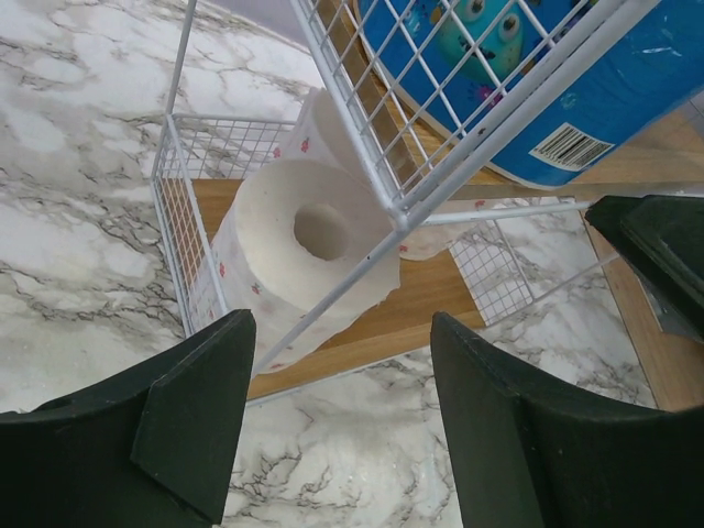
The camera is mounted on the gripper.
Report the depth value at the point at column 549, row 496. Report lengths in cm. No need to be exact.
6 centimeters.
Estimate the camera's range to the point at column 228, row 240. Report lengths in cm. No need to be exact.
24 centimeters.
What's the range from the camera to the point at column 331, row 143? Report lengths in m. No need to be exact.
0.30 meters.
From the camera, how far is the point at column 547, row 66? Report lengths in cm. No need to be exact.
8 centimeters.
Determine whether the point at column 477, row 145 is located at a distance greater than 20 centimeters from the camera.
No.
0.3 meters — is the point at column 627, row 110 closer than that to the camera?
Yes.
